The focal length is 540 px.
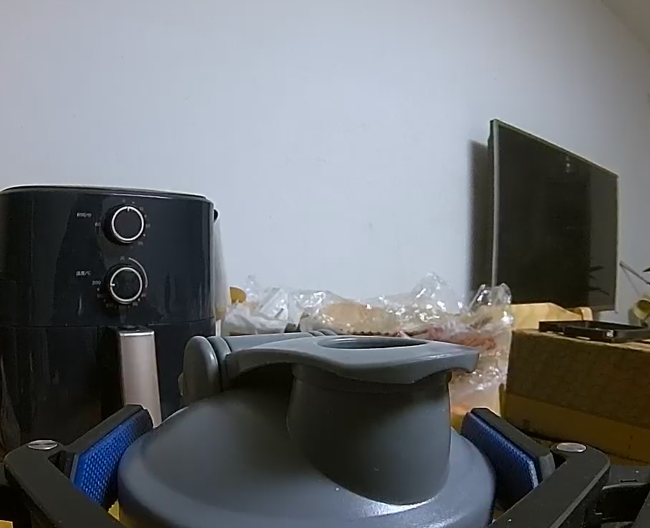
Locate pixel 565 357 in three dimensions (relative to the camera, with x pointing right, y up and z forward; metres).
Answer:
(0.204, -0.076, 0.418)

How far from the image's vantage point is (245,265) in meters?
1.08

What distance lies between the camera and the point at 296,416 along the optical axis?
0.336ft

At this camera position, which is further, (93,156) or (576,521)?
(93,156)

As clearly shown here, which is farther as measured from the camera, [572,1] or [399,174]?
[572,1]

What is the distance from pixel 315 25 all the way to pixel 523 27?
0.99 metres

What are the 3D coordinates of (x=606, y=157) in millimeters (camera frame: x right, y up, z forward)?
(1293, 504, 2192)

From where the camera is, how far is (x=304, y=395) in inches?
4.03

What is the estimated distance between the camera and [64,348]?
0.45 meters

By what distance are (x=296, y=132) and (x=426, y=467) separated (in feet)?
3.63

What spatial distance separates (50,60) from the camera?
81.6 cm

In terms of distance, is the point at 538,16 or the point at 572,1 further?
the point at 572,1

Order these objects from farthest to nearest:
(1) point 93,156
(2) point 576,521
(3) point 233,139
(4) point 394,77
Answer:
(4) point 394,77 → (3) point 233,139 → (1) point 93,156 → (2) point 576,521

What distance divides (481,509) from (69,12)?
1.02m

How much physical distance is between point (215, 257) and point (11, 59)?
559 mm

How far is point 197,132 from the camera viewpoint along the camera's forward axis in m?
1.01

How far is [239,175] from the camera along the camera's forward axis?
1.07 meters

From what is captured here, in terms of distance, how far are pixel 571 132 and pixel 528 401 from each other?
1837mm

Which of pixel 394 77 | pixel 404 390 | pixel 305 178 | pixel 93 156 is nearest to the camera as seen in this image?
pixel 404 390

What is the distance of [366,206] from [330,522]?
1.22 meters

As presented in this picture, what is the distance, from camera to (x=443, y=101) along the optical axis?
1.45m

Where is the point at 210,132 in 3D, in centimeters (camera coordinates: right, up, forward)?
(-22.4, 26.1, 102.4)

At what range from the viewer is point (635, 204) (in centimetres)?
241.5
